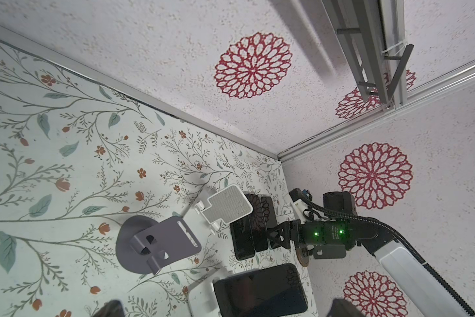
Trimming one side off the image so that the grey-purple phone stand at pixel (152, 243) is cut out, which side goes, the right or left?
Left.
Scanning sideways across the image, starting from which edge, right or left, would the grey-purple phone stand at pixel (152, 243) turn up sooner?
Left.
